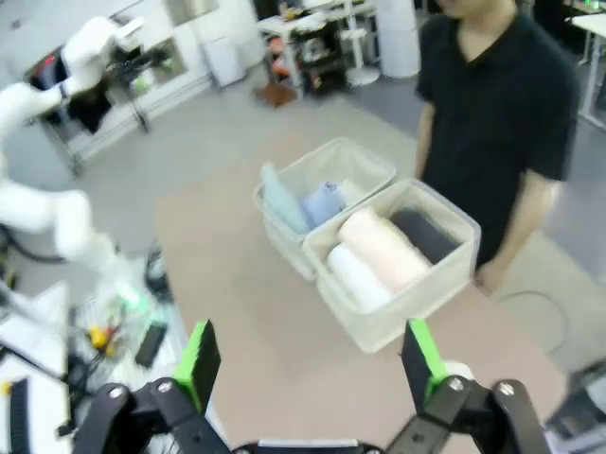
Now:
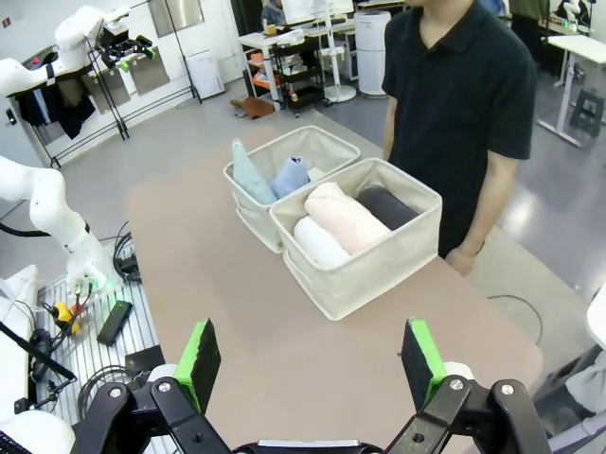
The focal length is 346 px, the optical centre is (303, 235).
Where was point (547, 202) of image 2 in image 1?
[576, 191]
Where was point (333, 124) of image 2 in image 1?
[358, 113]
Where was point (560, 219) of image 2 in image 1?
[588, 209]
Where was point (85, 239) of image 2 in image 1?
[115, 263]
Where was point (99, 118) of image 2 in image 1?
[119, 112]
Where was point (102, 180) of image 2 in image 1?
[126, 175]
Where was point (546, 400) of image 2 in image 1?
[571, 401]
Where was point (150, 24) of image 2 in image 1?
[164, 13]
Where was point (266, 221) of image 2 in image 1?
[300, 251]
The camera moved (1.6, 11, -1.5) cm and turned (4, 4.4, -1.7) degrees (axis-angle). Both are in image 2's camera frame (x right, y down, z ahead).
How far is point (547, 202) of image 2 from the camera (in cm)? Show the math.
In image 1: (576, 191)
Lens distortion: too large to triangulate
Depth by eye ≈ 189.5 cm
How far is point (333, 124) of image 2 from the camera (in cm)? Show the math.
In image 1: (358, 113)
Lens distortion: too large to triangulate
Depth by eye ≈ 291.7 cm
